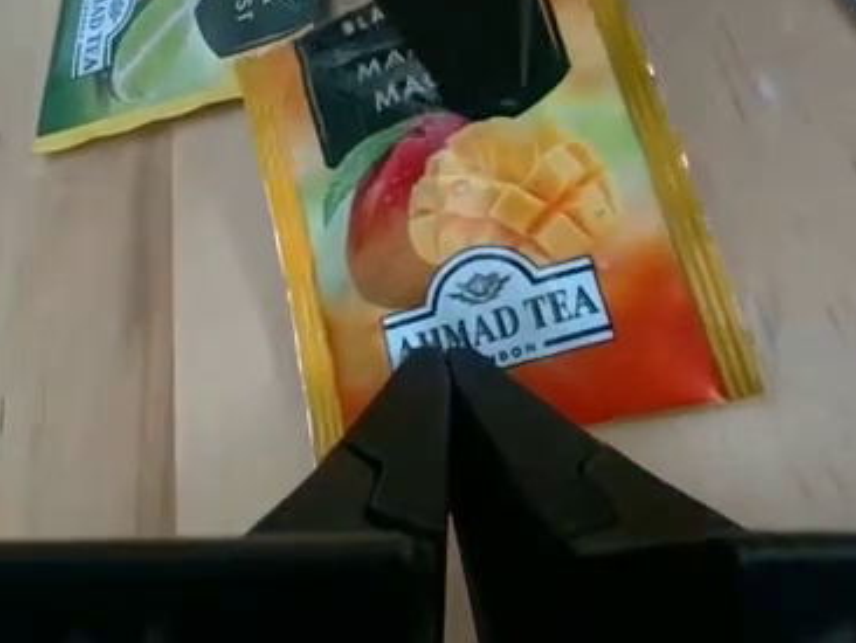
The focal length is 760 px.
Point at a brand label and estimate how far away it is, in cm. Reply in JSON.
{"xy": [513, 307], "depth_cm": 9.1}
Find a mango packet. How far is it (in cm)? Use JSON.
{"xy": [496, 234], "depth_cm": 9.5}
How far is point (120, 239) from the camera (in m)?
0.122
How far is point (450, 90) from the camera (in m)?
0.105
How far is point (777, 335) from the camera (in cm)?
8.3
